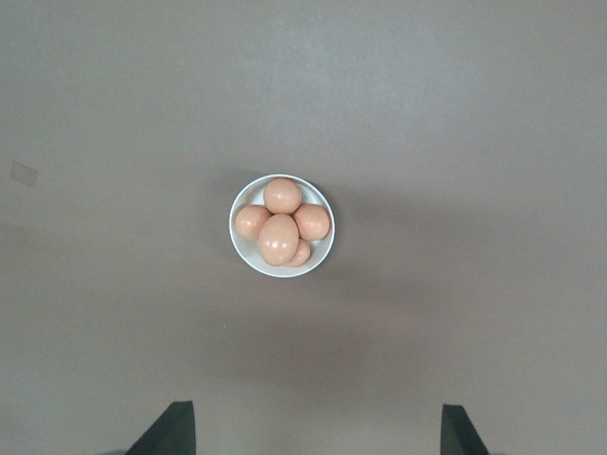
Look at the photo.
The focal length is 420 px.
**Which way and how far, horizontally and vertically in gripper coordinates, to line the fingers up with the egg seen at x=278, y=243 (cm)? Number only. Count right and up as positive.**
(-6.2, 4.6)

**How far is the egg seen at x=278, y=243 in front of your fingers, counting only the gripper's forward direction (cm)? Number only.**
29.0

